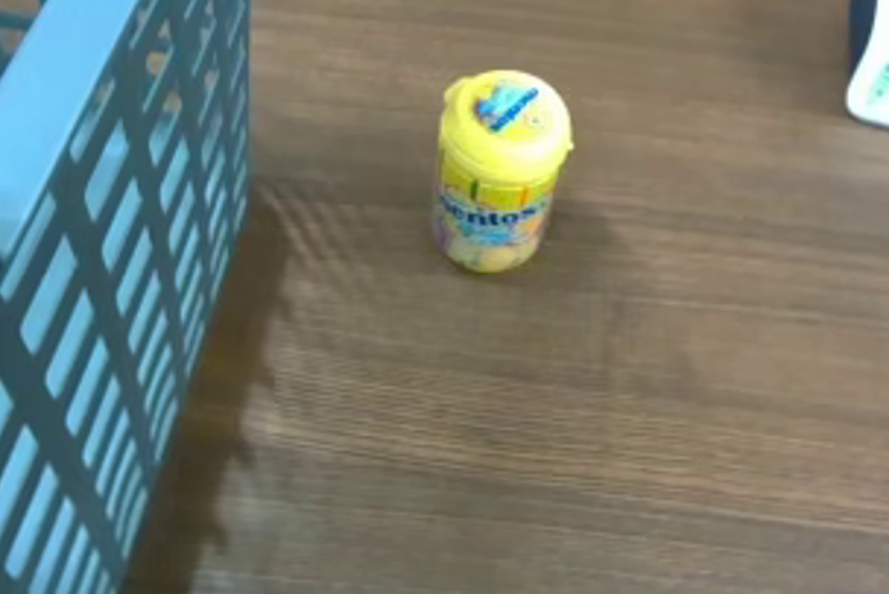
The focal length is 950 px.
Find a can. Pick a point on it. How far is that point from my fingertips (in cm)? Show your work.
Where the fingertips would meet: pixel (453, 578), depth ≈ 9.5 cm
Can: pixel (504, 141), depth ≈ 40.1 cm
Ahead = object depth − fingertip depth = 40.1 − 9.5 = 30.6 cm
Right of the fingertips ≈ 1.8 cm
Down from the fingertips ≈ -7.6 cm
Straight-line distance = √(ahead² + right² + down²) = √(30.6² + 1.8² + (-7.6)²) = 31.6 cm
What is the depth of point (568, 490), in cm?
41.2
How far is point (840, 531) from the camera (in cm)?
41.0
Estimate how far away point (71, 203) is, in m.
0.210
